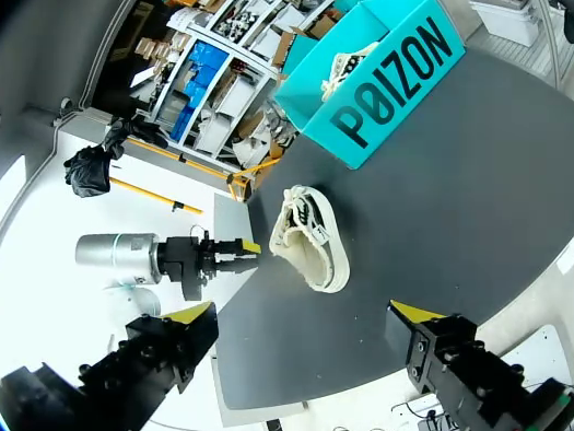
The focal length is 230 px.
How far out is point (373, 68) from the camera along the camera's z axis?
0.315 meters

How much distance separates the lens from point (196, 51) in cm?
160.1

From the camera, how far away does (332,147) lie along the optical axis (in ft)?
1.361

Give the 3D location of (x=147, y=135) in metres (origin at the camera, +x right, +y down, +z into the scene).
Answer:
(-1.361, -0.783, 1.831)

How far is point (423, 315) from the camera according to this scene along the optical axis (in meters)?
0.077

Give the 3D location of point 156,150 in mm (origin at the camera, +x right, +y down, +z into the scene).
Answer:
(-1320, -663, 1996)

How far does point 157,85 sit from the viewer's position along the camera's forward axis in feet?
6.148

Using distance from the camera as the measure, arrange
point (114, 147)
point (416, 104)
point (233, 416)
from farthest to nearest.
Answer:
point (114, 147)
point (233, 416)
point (416, 104)

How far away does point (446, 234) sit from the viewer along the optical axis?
273 millimetres

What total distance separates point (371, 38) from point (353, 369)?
2.578ft

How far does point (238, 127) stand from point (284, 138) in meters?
0.966

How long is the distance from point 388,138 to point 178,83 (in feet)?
8.716

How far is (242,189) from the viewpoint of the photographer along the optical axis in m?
2.671

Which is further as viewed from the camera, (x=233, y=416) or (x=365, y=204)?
(x=233, y=416)

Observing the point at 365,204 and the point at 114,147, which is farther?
the point at 114,147

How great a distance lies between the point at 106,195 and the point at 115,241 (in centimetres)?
185.3

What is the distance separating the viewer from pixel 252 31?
5.199ft

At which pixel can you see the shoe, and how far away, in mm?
(306,239), 418 mm
